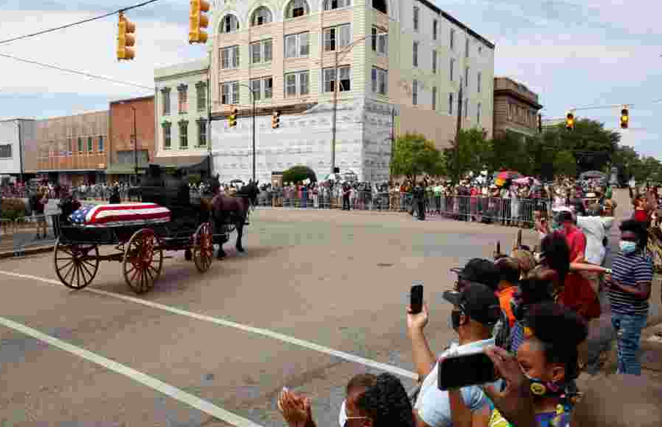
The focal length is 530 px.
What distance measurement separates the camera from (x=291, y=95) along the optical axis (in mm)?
43812

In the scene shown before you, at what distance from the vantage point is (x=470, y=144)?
43.3 m

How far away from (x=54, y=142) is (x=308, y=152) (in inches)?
1553

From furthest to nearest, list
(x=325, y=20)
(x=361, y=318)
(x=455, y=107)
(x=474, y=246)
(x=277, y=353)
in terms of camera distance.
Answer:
1. (x=455, y=107)
2. (x=325, y=20)
3. (x=474, y=246)
4. (x=361, y=318)
5. (x=277, y=353)

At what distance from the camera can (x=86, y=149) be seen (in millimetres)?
61026

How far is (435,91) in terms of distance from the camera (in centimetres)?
4951

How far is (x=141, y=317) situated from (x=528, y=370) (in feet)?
22.7

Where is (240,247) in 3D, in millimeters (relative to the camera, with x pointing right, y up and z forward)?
(-2500, -945, 14614)

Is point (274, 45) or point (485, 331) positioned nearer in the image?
point (485, 331)

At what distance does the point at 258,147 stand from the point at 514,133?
31.5m

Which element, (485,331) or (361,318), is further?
(361,318)

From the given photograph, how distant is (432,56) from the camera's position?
48714 mm

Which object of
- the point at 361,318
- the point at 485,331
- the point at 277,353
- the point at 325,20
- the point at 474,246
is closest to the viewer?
the point at 485,331

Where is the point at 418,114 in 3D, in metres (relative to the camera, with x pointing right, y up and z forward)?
(7.78, 8.72, 46.70)

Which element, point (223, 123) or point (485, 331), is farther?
point (223, 123)

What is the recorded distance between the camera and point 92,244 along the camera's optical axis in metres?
9.44

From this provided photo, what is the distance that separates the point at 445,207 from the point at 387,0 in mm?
22333

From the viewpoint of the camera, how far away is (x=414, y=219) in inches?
994

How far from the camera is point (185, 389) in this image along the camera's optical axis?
208 inches

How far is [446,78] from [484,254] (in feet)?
135

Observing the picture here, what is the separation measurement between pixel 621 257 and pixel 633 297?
0.43 m

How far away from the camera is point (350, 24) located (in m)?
40.0

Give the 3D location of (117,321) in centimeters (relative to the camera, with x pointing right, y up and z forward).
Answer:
(-318, -161, 783)
